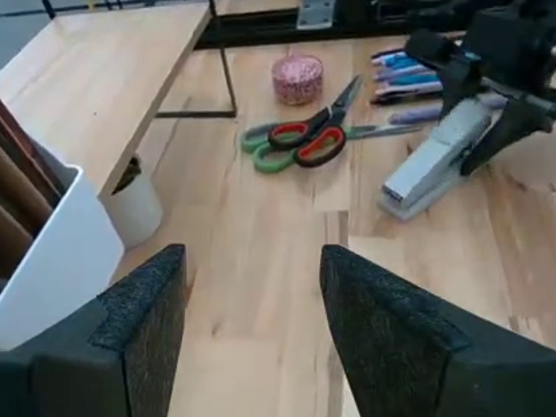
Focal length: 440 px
> What's the pink tape roll's width?
~57 millimetres.
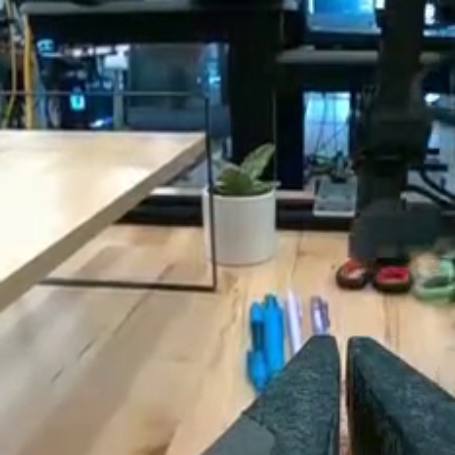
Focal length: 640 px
> What's the small potted plant's width?
~70 millimetres.
